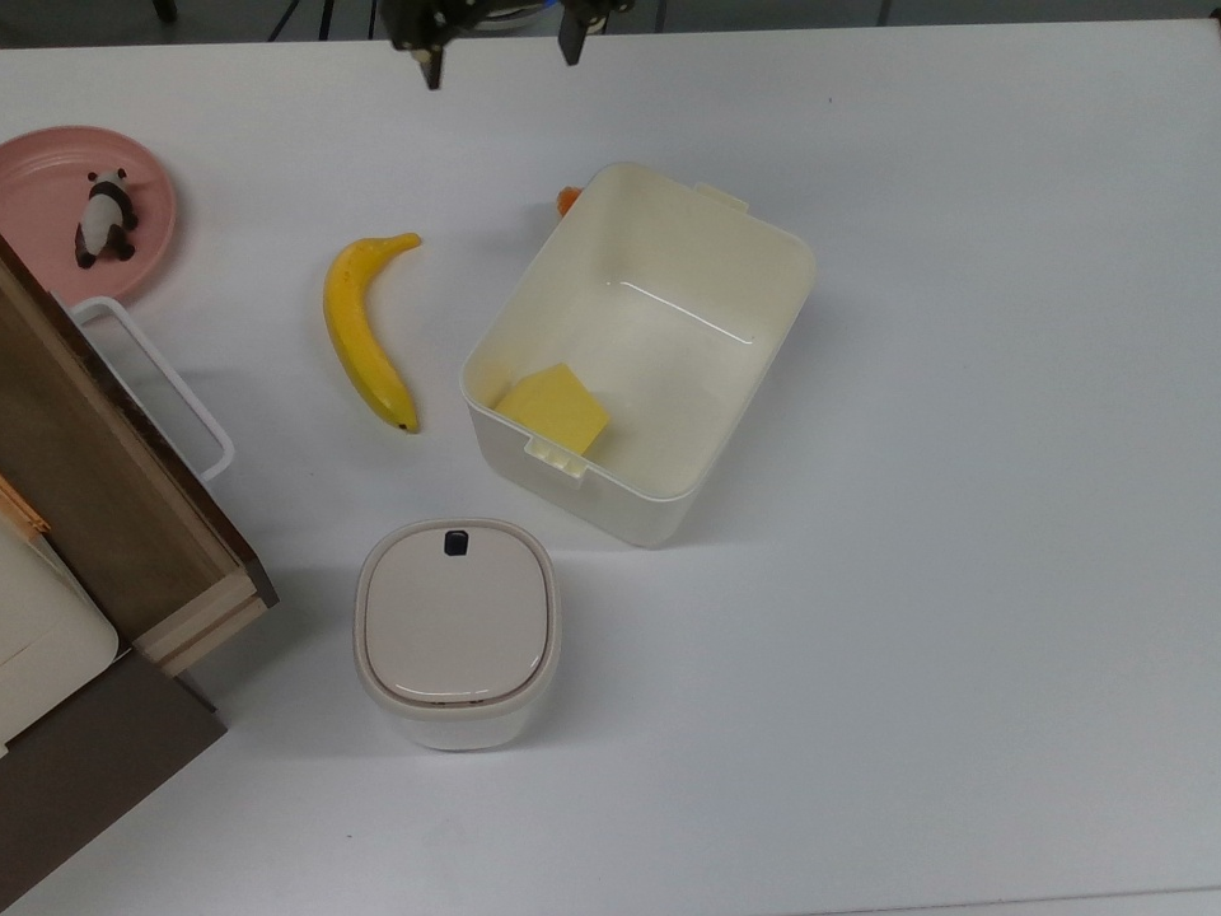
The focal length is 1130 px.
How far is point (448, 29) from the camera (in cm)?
64.9
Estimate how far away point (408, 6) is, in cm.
62.0
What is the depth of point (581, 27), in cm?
69.2
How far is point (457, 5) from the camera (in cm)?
64.6
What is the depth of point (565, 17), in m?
0.708
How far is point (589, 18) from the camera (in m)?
0.683
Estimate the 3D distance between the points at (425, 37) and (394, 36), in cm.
2.1
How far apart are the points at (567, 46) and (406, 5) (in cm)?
13.0
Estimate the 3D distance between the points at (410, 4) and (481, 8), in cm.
4.1
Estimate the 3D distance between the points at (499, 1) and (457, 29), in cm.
3.0
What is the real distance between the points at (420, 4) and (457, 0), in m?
0.035
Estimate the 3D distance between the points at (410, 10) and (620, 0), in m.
0.133
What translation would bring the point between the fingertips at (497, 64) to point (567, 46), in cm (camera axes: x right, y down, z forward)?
4.4, -1.1, 0.0
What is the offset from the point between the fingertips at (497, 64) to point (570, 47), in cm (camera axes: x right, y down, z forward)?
4.6, -1.0, -0.2
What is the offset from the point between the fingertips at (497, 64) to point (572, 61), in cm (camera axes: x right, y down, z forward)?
4.7, -0.4, 0.6
